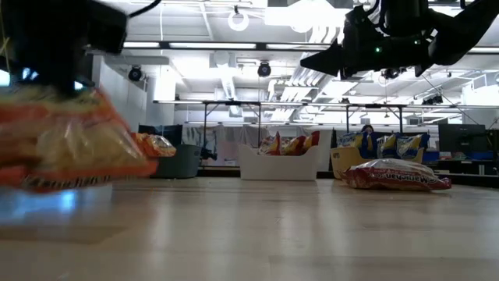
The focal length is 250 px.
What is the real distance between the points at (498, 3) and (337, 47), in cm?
24.4
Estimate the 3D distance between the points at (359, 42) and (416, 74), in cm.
14.7
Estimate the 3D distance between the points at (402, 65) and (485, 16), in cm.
12.6
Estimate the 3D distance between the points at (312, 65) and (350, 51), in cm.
10.4
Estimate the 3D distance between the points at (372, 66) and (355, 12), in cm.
9.8
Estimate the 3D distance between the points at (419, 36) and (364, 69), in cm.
9.6
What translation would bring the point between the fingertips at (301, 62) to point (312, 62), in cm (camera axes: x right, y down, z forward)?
1.8, 0.5, -1.6
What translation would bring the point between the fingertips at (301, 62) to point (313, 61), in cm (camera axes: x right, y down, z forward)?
1.9, 0.4, -1.7
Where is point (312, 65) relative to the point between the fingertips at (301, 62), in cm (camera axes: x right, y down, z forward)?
1.8, 1.1, -1.6
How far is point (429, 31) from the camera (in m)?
0.437
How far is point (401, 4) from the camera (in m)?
0.440
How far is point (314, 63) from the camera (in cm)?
49.1
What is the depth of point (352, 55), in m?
0.396
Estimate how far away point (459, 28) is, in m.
0.393
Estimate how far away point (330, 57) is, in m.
0.479
